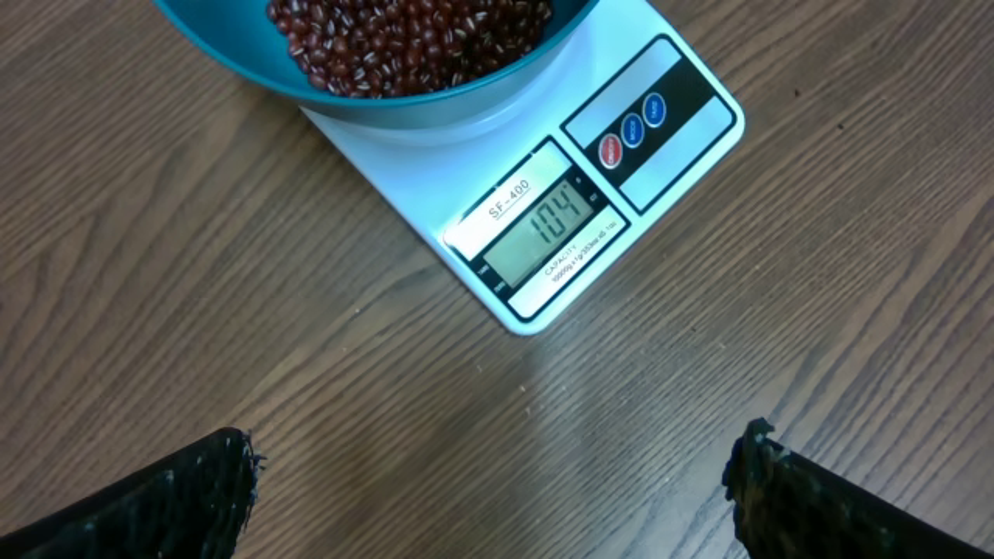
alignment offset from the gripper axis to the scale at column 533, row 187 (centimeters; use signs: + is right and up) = [1.6, 1.0]
